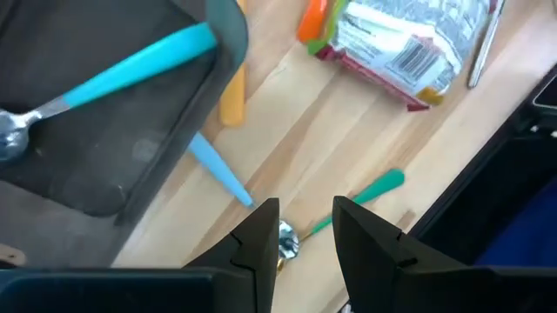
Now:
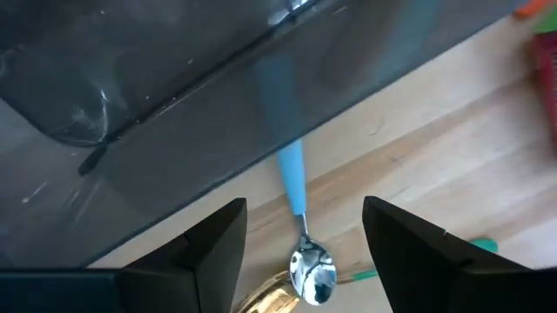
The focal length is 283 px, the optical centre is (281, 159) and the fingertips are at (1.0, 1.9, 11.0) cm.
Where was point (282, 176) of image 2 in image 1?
[226, 187]
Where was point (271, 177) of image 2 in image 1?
[220, 190]
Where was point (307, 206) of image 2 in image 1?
[252, 198]
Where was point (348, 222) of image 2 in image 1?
[287, 197]
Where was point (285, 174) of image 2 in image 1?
[227, 185]
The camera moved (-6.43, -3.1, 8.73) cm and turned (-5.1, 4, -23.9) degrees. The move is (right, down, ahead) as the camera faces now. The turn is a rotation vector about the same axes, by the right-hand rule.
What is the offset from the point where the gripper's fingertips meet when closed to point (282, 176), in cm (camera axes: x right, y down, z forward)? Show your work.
Match in image 1: (226, 187)
Lens distortion: small
With the camera's turn undone = (226, 187) rotated by (5.1, -4, 23.9) degrees = (204, 134)
Disparity in x = 204 - 282 = -78 px
Pixels from centre = 204 - 281 = -77 px
Depth = (focal length * move right - pixels from centre * move ahead) / disparity = (283 * (-6.43) - (-77) * 8.73) / (-78) = (-1819.69 - (-672.21)) / (-78) = -1147.48 / (-78) = 14.7 cm
Right of the camera = (x - centre x) * depth / focal length = (282 - 281) * 14.7 / 283 = 0.1 cm
Down from the camera = (y - centre y) * depth / focal length = (176 - 159) * 14.7 / 283 = 0.9 cm
Offset = (right, down, depth) - fingertips = (0.1, 0.9, 14.7) - (1.0, 1.9, 11.0) = (-0.9, -1.0, 3.7) cm
Between the fingers? no
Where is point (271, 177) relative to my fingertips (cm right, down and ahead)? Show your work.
Match in image 1: (220, 190)
Lens distortion: small
With the camera's turn undone = (220, 190) rotated by (5.1, -4, 23.9) degrees = (197, 134)
Disparity in x = 197 - 271 = -74 px
Pixels from centre = 197 - 281 = -84 px
Depth = (focal length * move right - pixels from centre * move ahead) / disparity = (283 * (-6.43) - (-84) * 8.73) / (-74) = (-1819.69 - (-733.32)) / (-74) = -1086.37 / (-74) = 14.7 cm
Right of the camera = (x - centre x) * depth / focal length = (271 - 281) * 14.7 / 283 = -0.5 cm
Down from the camera = (y - centre y) * depth / focal length = (177 - 159) * 14.7 / 283 = 0.9 cm
Offset = (right, down, depth) - fingertips = (-0.5, 0.9, 14.7) - (1.0, 1.9, 11.0) = (-1.5, -1.0, 3.7) cm
Between the fingers? no
